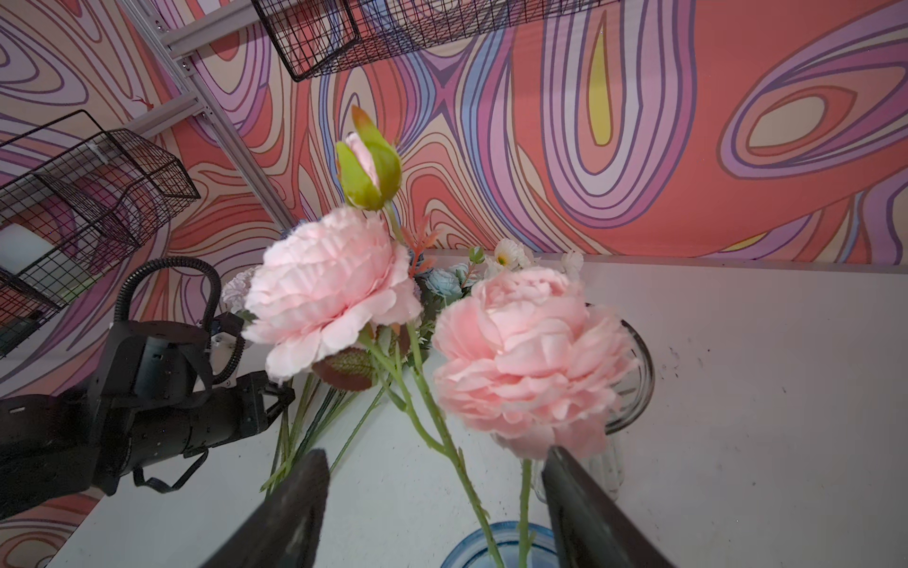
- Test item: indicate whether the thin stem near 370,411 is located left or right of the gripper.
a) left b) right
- a)
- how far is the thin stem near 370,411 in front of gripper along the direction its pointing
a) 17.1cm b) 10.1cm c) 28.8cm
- c)
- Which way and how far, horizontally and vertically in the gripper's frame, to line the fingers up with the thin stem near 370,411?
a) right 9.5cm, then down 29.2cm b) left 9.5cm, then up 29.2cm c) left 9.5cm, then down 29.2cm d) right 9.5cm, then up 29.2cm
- c)
